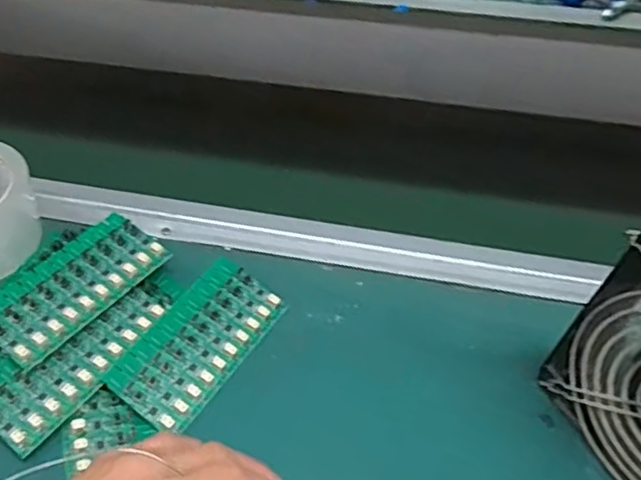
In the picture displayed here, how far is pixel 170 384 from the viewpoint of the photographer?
40.2cm

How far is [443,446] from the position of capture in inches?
16.86

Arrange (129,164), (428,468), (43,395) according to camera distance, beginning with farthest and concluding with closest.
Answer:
1. (129,164)
2. (428,468)
3. (43,395)

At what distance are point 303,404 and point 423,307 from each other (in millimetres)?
127

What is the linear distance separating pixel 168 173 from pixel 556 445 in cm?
50.9

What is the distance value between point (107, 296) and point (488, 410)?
0.268m

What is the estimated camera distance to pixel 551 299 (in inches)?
20.03

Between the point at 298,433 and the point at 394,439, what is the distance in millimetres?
63

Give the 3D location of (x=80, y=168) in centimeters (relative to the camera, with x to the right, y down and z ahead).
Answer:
(-27.6, -8.3, 68.6)

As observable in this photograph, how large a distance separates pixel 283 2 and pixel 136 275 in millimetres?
497

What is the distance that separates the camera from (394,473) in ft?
1.343

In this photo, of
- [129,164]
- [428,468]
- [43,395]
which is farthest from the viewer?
[129,164]

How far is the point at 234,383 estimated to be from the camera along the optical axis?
42.1cm

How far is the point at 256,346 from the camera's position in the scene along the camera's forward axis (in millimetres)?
444

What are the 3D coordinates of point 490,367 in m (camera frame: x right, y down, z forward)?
(0.111, 0.089, 0.470)

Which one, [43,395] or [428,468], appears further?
[428,468]

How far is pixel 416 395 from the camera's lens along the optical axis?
45.1cm

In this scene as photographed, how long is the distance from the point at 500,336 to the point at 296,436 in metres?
0.168

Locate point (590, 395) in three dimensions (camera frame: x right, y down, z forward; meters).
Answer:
(0.156, 0.095, 0.423)

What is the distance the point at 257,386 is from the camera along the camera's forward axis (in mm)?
423

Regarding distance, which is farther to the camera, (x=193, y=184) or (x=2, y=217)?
(x=193, y=184)

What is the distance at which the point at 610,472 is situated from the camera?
1.394 ft

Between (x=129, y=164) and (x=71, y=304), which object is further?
(x=129, y=164)
